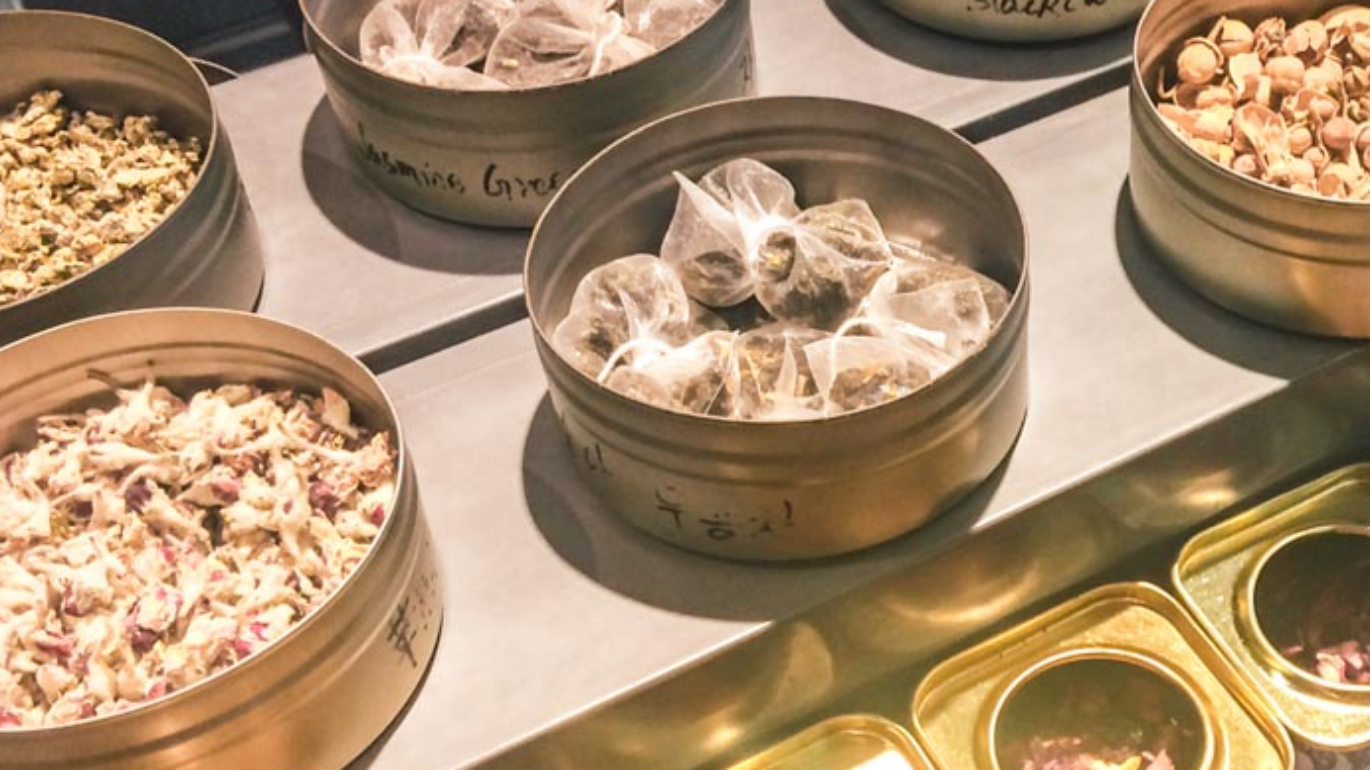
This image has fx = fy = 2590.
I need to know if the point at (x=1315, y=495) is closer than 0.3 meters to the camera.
No
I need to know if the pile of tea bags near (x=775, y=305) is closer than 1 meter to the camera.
Yes
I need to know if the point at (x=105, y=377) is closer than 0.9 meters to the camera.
Yes
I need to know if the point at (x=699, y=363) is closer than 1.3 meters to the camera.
Yes
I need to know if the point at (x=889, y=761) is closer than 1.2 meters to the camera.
Yes
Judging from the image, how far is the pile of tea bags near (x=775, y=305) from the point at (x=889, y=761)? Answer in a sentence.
Measured in 3D, the distance from the pile of tea bags near (x=775, y=305) to the point at (x=889, y=761) is 10.3 centimeters.
